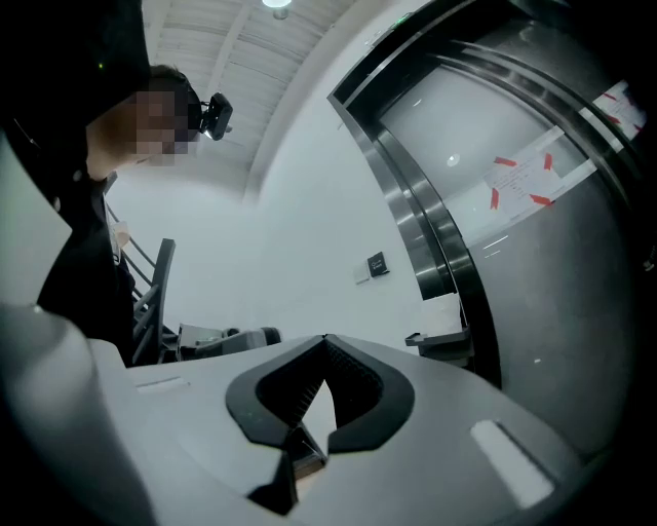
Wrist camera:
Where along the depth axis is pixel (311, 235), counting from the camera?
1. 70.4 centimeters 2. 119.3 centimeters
2.
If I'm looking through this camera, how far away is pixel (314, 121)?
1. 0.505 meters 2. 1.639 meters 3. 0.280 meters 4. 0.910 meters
2.
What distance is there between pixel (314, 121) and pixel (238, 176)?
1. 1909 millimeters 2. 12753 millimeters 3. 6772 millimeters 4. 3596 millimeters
4.
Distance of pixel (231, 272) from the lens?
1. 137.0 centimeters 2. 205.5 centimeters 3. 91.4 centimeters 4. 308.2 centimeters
4.
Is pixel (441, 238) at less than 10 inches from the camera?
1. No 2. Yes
1.
